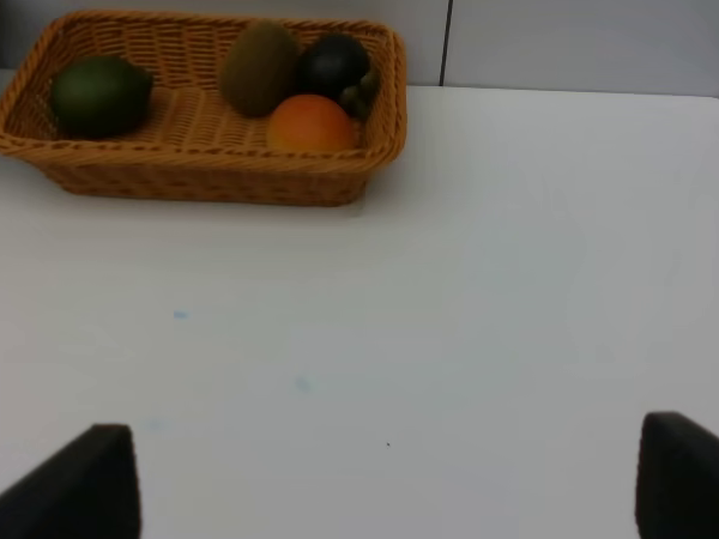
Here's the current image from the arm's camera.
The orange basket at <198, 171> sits 570 millimeters from the camera.
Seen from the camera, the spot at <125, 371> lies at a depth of 492 millimeters.
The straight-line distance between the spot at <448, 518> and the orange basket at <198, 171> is 320 millimeters.
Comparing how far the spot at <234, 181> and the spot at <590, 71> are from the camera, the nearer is the spot at <234, 181>.
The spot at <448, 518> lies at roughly 423 millimeters from the camera.
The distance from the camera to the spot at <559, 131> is 686 millimeters.
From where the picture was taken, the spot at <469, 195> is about 620 millimeters away.
